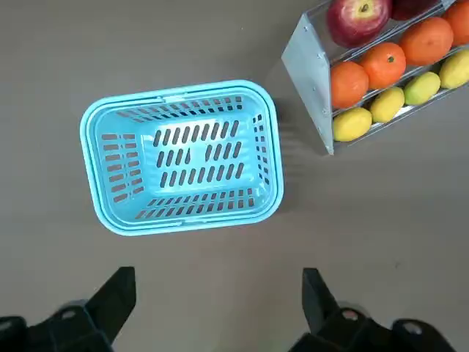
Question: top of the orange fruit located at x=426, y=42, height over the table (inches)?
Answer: 6.5 inches

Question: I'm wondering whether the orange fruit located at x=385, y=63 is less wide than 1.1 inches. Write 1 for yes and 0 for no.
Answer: 0

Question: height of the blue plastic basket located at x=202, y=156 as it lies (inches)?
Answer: 7.2 inches

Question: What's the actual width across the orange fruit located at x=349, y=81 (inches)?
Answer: 2.4 inches

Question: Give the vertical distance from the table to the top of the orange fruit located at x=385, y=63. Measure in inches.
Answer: 6.1 inches

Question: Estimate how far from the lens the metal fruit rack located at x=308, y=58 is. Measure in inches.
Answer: 18.0 inches

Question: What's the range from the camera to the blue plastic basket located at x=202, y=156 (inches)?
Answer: 25.2 inches

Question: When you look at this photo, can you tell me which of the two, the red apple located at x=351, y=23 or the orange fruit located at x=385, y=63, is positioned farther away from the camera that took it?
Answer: The orange fruit

